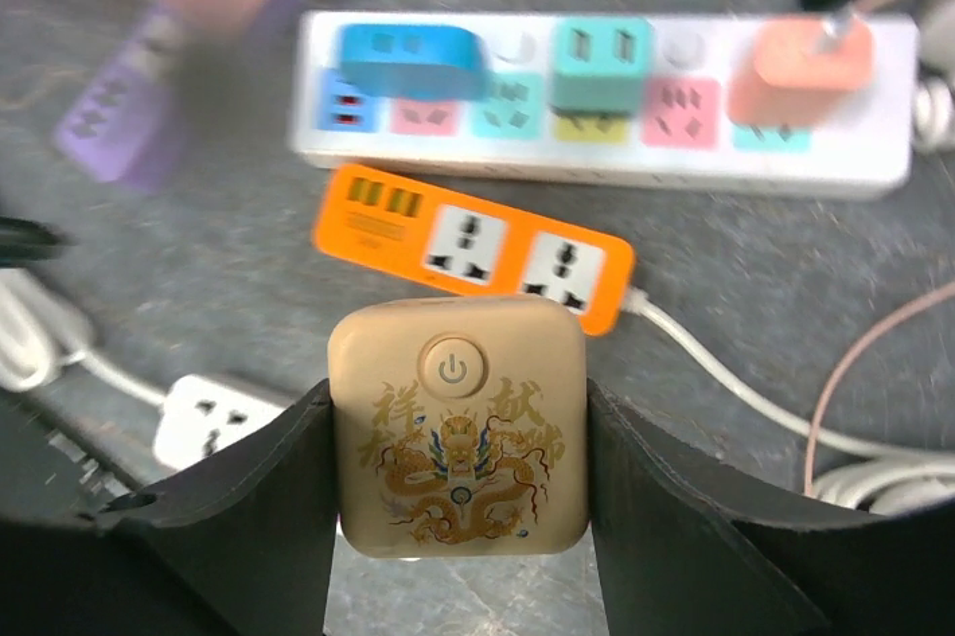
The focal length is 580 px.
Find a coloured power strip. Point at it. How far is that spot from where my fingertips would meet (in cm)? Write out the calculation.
Where the fingertips would meet: at (466, 391), depth ≈ 14.9 cm
Coloured power strip: at (665, 101), depth ≈ 27.8 cm
Forward = object depth - fingertip depth = 27.8 - 14.9 = 12.9 cm
Right of the fingertips ≈ 9.4 cm
Down from the fingertips ≈ -12.4 cm
Straight-line distance = √(forward² + right² + down²) = √(12.9² + 9.4² + (-12.4)²) = 20.2 cm
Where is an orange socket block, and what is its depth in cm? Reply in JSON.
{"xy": [795, 80], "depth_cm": 22.9}
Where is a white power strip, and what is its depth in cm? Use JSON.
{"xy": [844, 160], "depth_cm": 26.3}
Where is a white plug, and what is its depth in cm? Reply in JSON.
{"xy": [218, 409], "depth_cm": 30.5}
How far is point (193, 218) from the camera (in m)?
0.346
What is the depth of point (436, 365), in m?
0.123
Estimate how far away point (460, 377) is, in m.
0.123
